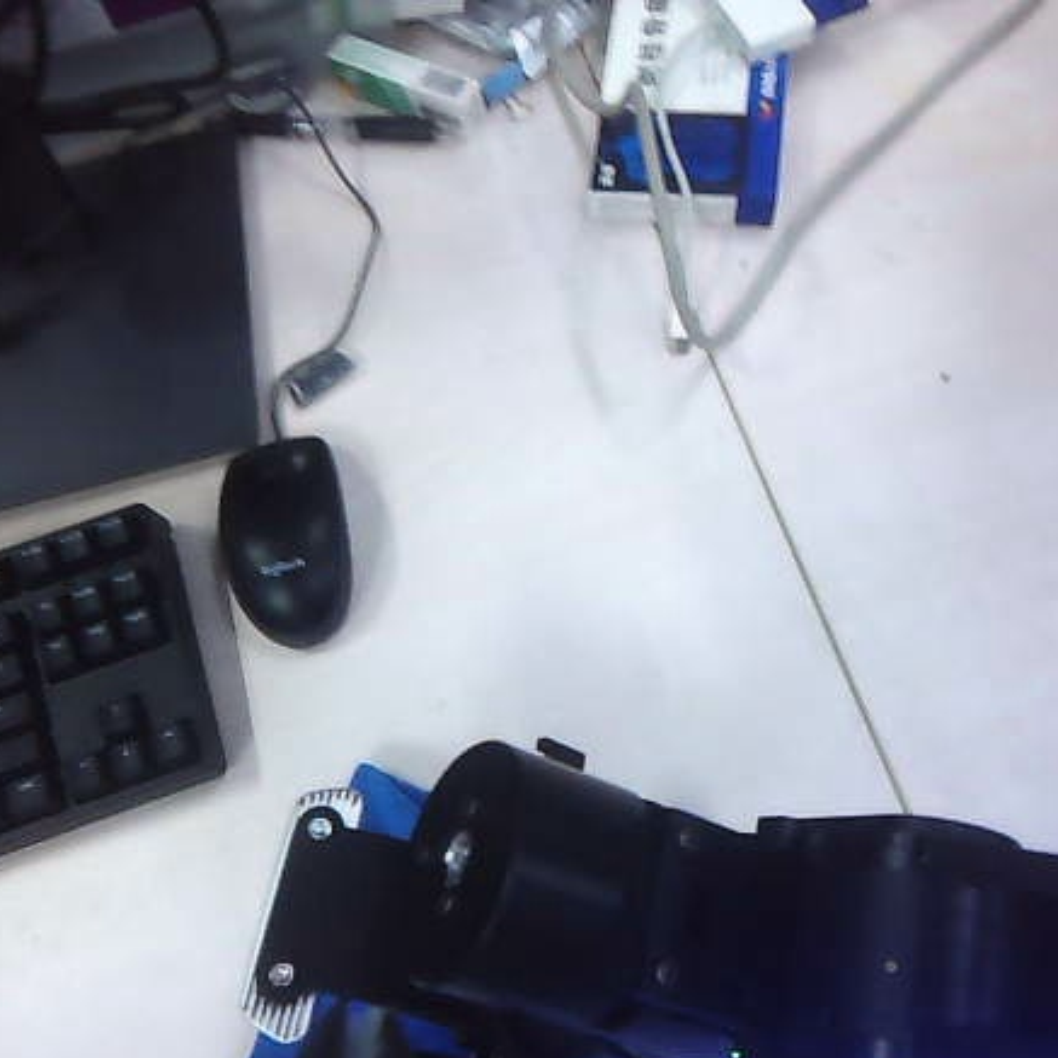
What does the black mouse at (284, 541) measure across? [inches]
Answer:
I'd estimate 2.4 inches.
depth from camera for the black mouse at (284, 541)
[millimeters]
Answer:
The black mouse at (284, 541) sits about 512 millimeters away.
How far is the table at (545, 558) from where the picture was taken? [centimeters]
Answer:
52.8 centimeters from the camera.
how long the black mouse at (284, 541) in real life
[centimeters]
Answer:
around 10.4 centimeters
